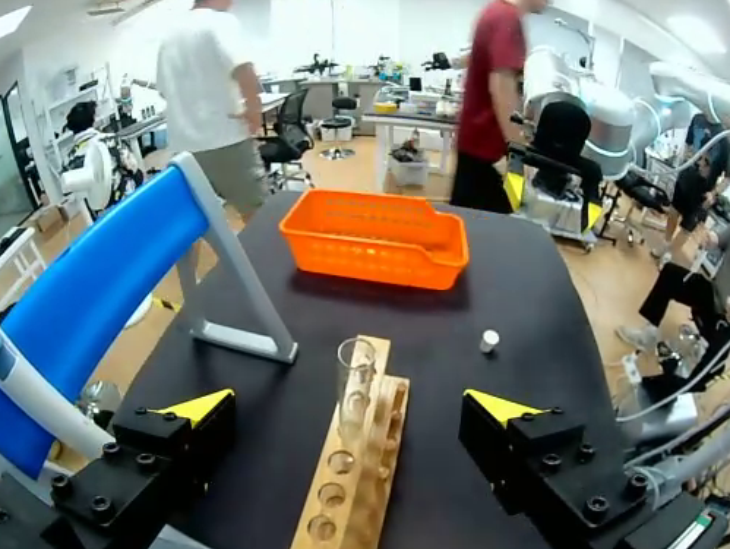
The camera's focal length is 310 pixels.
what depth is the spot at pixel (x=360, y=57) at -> That's 406.2 cm.
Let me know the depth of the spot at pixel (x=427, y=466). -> Around 28.8 cm.
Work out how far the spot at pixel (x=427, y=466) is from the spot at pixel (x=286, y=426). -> My estimate is 16.7 cm.
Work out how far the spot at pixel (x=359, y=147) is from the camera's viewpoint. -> Around 338.3 cm.
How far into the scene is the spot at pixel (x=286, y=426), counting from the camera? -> It's 32.0 cm away.
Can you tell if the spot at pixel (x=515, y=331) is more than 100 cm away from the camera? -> nope
